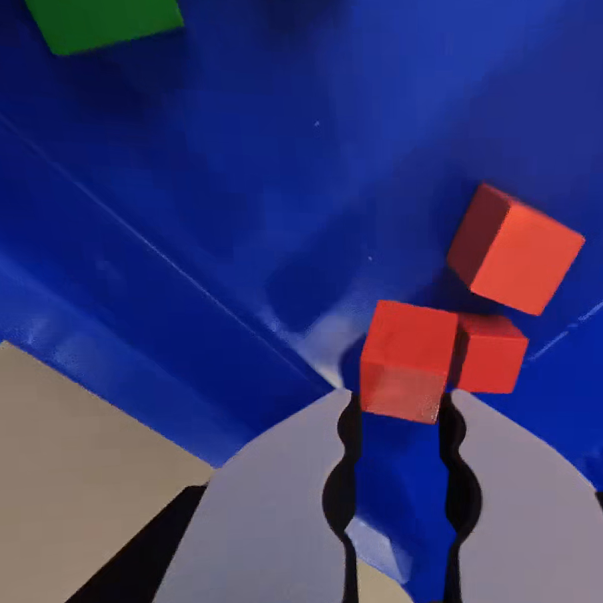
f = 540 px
- Which one's further back, the red cube at pixel (x=405, y=360) or the blue box at pixel (x=457, y=69)?
- the blue box
- Can you tell me whether pixel (x=72, y=535) or pixel (x=69, y=275) is closer to the camera?
- pixel (x=69, y=275)
- Say the depth of pixel (x=4, y=585). A rough figure will do. Say it as you would aloud.
- twenty-one centimetres
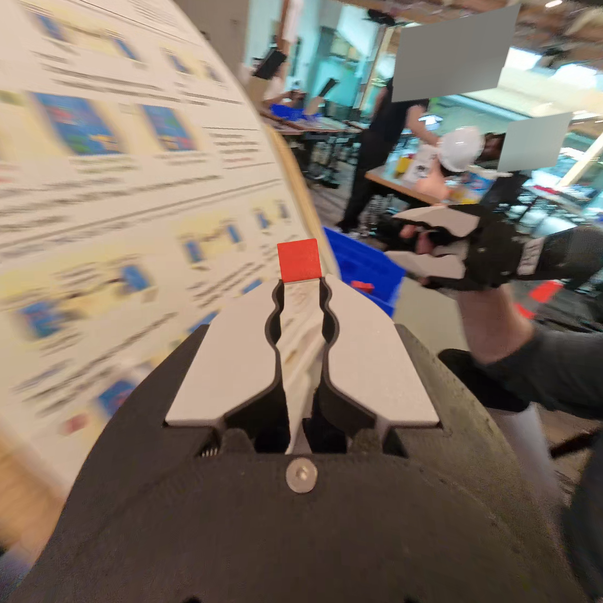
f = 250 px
- Which one's further back, pixel (x=76, y=491) or pixel (x=102, y=298)?
- pixel (x=102, y=298)
- Can you tell me whether pixel (x=271, y=348) or the blue box at pixel (x=365, y=269) is closer to the camera?
- pixel (x=271, y=348)
- Say the depth of the red cube at pixel (x=297, y=264). A rough figure will do. Say it as you would aloud.
- thirteen centimetres
